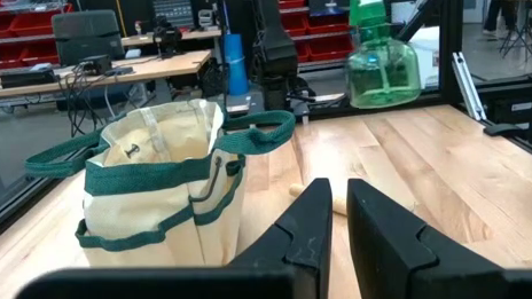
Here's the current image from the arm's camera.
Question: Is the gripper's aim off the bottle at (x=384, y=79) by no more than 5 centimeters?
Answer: Nope.

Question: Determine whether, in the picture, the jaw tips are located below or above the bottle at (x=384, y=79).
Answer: Below.

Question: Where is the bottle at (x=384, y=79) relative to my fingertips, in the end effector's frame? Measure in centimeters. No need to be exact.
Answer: 7 centimeters to the right, then 3 centimeters down, then 31 centimeters forward.

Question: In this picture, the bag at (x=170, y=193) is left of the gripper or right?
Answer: Left.

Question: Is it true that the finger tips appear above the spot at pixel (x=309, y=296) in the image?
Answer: Yep.

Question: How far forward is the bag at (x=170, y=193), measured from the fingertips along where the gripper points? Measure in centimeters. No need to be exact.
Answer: 14 centimeters.

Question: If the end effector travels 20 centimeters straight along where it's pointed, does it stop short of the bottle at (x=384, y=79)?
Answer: Yep.

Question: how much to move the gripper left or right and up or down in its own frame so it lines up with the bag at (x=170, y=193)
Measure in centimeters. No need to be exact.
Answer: 11 centimeters to the left, then 7 centimeters down.

